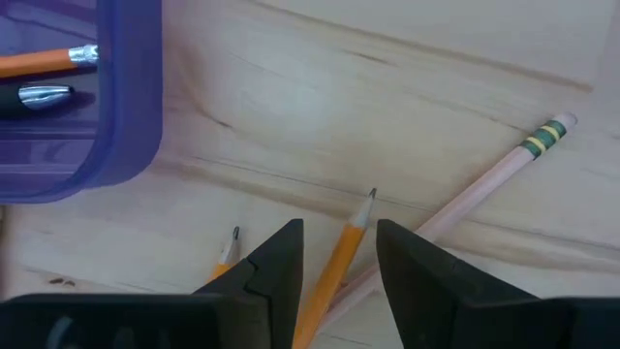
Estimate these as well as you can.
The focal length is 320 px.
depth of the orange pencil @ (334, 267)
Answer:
121 millimetres
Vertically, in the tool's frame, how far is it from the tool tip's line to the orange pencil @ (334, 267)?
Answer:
Down 20 millimetres
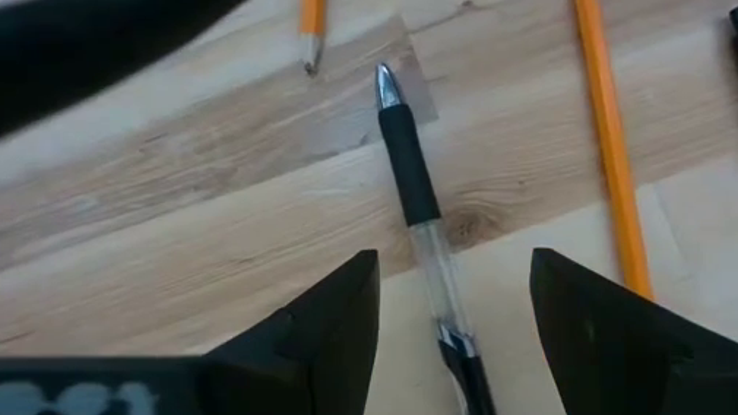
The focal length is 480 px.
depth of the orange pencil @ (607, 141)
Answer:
155 millimetres
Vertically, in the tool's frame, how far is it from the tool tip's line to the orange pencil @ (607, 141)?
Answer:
Up 17 millimetres
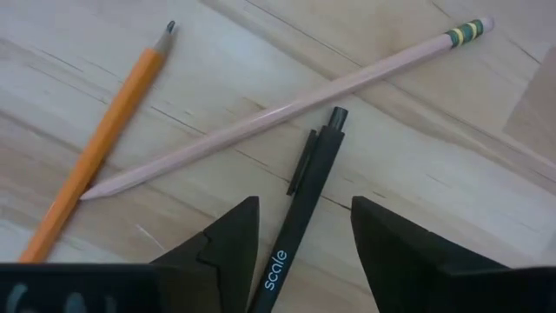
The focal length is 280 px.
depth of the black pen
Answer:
119 millimetres
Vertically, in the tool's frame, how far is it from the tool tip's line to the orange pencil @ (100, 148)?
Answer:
Up 20 millimetres
